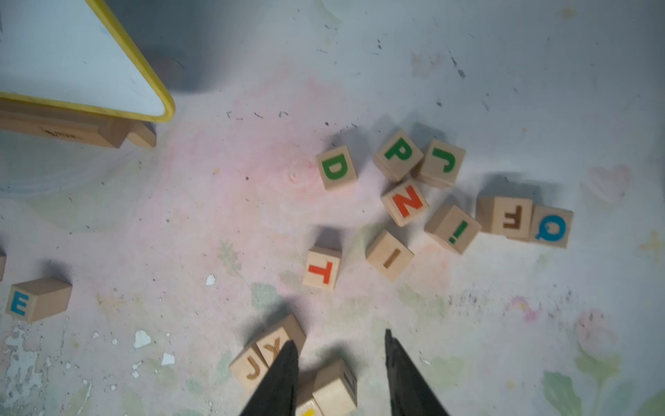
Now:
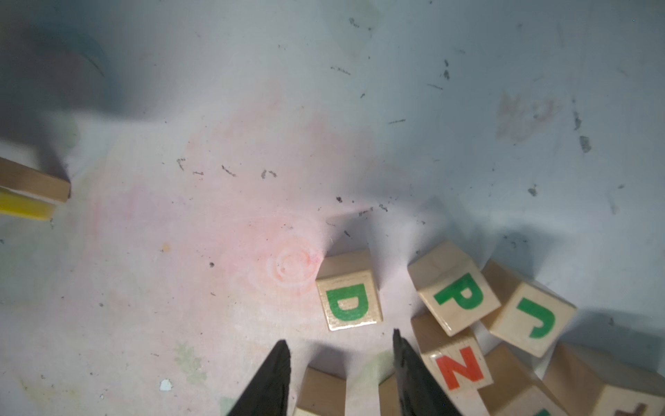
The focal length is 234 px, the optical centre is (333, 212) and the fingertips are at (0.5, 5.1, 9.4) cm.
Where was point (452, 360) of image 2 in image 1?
[402, 196]
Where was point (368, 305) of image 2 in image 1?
[348, 170]
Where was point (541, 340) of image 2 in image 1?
[450, 173]
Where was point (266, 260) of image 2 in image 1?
[283, 170]
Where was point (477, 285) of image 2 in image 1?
[407, 144]
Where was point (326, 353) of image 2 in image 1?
[326, 232]
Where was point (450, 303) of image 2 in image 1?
[394, 157]
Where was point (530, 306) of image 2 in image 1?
[439, 152]
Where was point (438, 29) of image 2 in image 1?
[372, 24]
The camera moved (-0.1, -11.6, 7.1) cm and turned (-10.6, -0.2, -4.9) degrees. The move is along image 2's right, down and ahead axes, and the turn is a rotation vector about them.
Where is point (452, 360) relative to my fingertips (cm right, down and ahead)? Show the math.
In image 1: (402, 196)
Lens distortion: small
Without the rotation = (402, 196) rotated by (10.6, 0.2, 4.9) degrees = (408, 158)
Parallax in y = 158 - 360 = -202 px
Pixels from centre = 158 - 212 = -54 px
Depth = (focal length * move down - pixels from centre * move ahead) / parallax = (234 * (-11.6) - (-54) * 7.1) / (-202) = (-2714.4 - (-383.4)) / (-202) = -2331 / (-202) = 11.5 cm
Right of the camera: about 5.9 cm
Down from the camera: about 6.8 cm
Offset = (right, down, depth) - fingertips = (5.9, 6.8, 11.5) - (0.5, 5.1, 9.4) = (5.4, 1.7, 2.1) cm
Between the fingers? no
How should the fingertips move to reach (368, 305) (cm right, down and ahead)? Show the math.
In image 1: (348, 170)
Lens distortion: small
Without the rotation = (348, 170) rotated by (10.6, 0.2, 4.9) degrees = (355, 125)
Parallax in y = 125 - 305 = -180 px
Pixels from centre = 125 - 212 = -87 px
Depth = (focal length * move down - pixels from centre * move ahead) / parallax = (234 * (-11.6) - (-87) * 7.1) / (-180) = (-2714.4 - (-617.7)) / (-180) = -2096.7 / (-180) = 11.6 cm
Right of the camera: about 1.7 cm
Down from the camera: about 4.3 cm
Offset = (right, down, depth) - fingertips = (1.7, 4.3, 11.6) - (0.5, 5.1, 9.4) = (1.2, -0.8, 2.2) cm
Between the fingers? no
